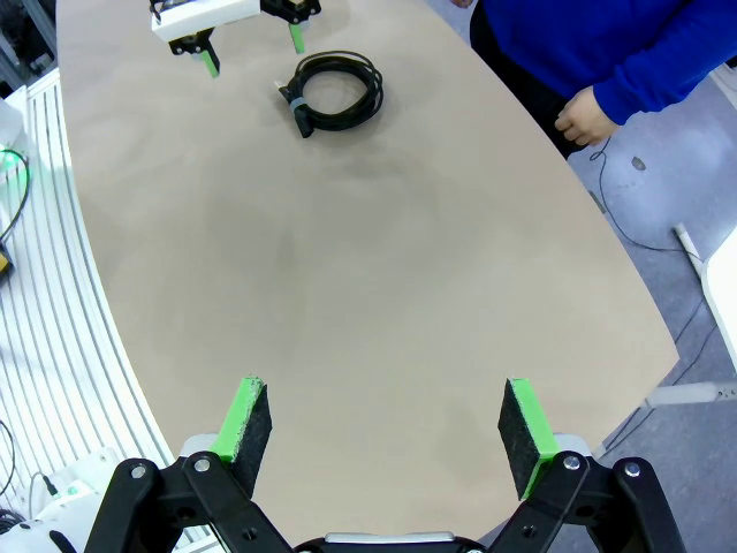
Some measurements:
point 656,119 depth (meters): 1.75
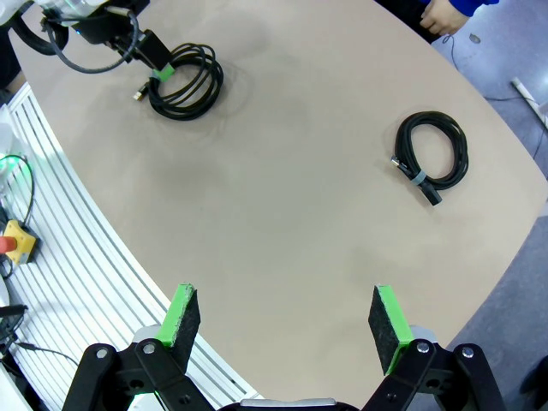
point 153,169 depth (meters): 0.43
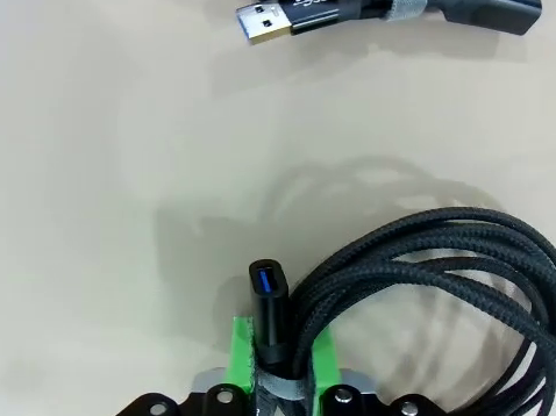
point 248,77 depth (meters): 0.13
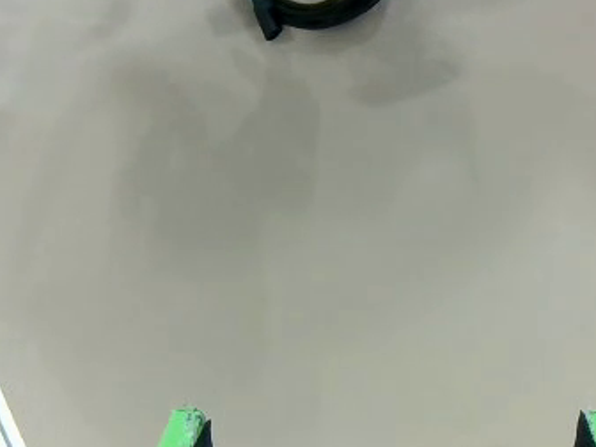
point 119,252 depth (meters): 0.45
